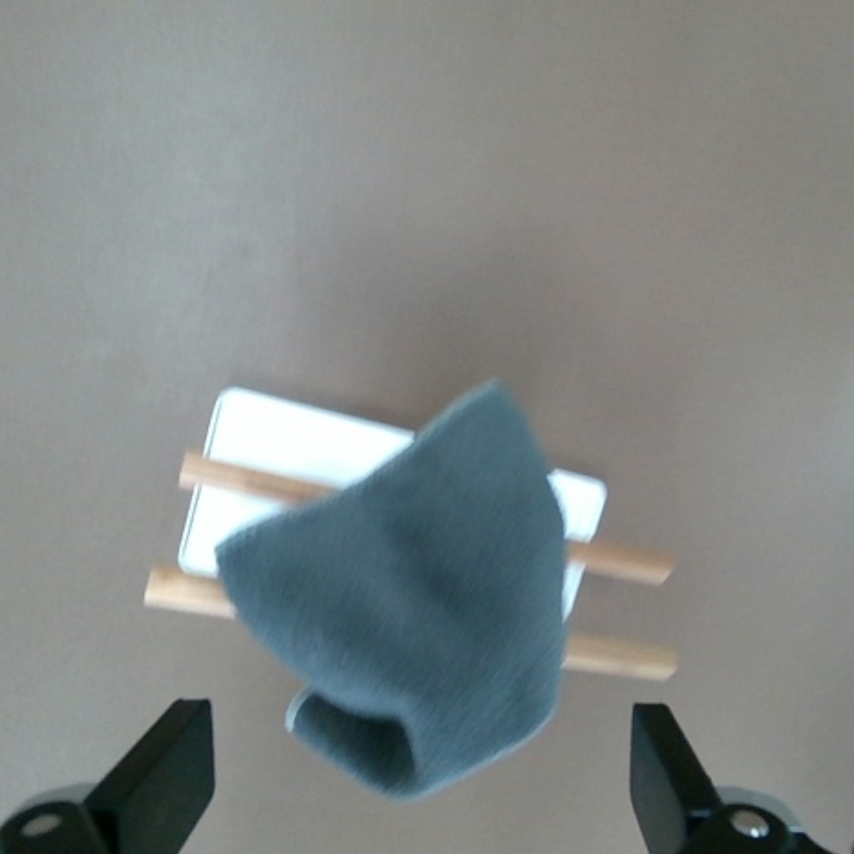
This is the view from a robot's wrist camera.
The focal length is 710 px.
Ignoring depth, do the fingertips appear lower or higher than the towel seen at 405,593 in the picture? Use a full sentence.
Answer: In the picture, the fingertips appear lower than the towel seen at 405,593.
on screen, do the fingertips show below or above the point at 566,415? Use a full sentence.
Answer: The fingertips appear below the point at 566,415 in the picture.
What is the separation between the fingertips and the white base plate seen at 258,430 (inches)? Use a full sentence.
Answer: The white base plate seen at 258,430 is located 10.2 inches from the end effector's fingertips.
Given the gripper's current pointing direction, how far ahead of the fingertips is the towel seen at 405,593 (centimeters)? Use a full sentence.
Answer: Along the gripper's pointing direction, the towel seen at 405,593 lies ahead of the fingertips by 7.3 centimeters.
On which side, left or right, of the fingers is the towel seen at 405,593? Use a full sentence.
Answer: The side of the gripper that the towel seen at 405,593 is on is the left.
